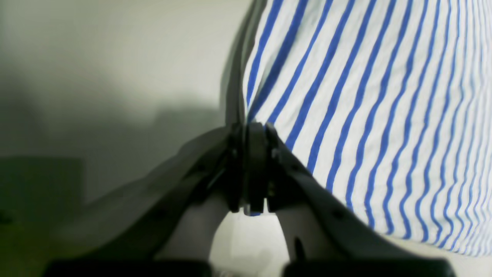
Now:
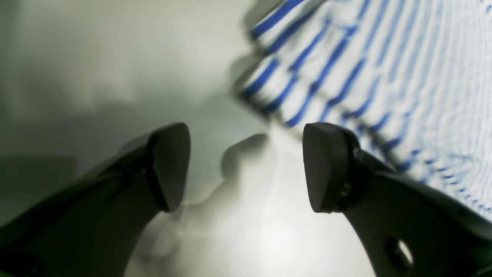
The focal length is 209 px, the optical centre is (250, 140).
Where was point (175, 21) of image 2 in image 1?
out of view
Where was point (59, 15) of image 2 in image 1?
out of view
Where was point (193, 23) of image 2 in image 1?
out of view
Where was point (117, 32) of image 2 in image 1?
out of view
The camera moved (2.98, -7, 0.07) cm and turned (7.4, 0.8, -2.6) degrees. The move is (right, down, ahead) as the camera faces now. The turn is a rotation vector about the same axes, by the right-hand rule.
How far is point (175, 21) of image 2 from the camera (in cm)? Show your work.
Same point in image 1: out of view, so can't triangulate
Estimated depth: about 12.5 cm
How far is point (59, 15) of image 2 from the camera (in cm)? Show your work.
Same point in image 1: out of view, so can't triangulate
Estimated depth: about 10.6 cm
